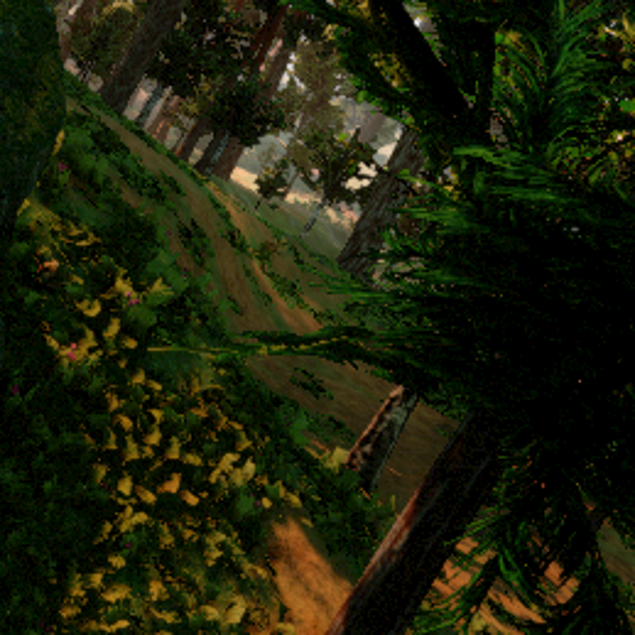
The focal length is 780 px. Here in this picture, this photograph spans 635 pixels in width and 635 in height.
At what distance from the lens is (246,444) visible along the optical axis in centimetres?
935

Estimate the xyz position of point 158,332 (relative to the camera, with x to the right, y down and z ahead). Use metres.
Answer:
(-1.83, 0.11, 9.13)

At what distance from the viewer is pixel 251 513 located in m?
8.68

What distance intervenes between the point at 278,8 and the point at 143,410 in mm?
31016

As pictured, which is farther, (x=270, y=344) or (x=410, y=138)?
(x=410, y=138)

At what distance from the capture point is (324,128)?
2440 inches

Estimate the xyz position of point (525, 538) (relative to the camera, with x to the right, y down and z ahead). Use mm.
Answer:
(739, 756, 2911)

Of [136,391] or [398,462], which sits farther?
[398,462]

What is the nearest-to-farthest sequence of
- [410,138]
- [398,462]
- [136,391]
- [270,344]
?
1. [270,344]
2. [136,391]
3. [398,462]
4. [410,138]

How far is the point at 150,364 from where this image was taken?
895 cm

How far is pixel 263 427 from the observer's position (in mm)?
10135

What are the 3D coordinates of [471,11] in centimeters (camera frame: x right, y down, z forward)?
(113, -225, 545)

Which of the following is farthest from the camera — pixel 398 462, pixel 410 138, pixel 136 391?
pixel 410 138

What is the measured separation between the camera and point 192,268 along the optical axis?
664 inches

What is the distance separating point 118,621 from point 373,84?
15.3 ft

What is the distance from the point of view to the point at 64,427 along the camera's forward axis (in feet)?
23.7

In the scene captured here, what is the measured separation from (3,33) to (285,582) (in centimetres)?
608

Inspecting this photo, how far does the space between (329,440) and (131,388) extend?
8.76 m

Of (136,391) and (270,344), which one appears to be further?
(136,391)

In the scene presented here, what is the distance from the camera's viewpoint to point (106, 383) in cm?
804

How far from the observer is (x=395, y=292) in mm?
1989

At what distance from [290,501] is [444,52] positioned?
5.86m

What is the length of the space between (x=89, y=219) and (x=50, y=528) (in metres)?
4.24
